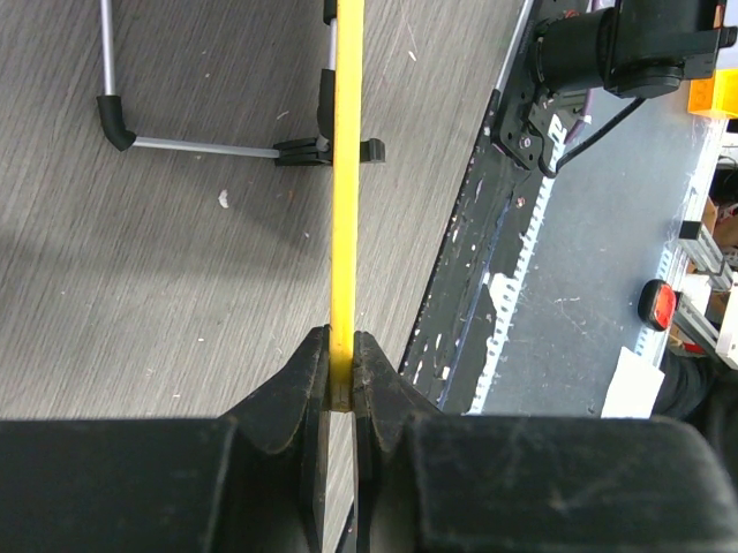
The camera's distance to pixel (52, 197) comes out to 22.8 centimetres.
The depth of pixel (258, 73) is 29.0 centimetres.
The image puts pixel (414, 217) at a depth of 39.5 centimetres.
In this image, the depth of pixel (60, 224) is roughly 23.1 centimetres.
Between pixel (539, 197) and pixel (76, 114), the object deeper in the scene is pixel (539, 197).
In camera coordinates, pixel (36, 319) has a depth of 23.0 centimetres.
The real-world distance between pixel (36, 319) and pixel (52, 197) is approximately 5.9 centimetres.
